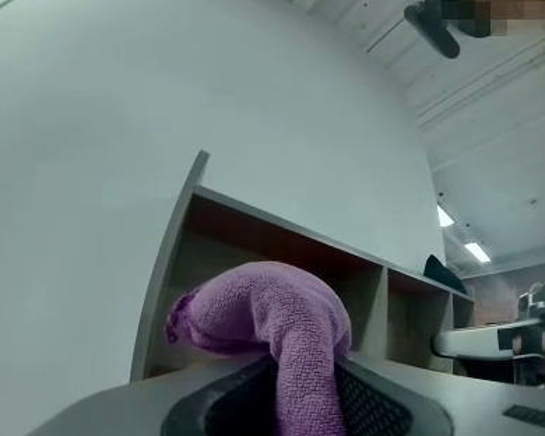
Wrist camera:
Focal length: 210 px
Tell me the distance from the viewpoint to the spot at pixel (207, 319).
8.0 cm

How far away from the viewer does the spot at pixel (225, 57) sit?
52.1 cm

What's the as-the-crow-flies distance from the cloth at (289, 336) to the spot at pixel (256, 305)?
1.9 cm

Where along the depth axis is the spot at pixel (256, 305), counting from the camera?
7.8 cm

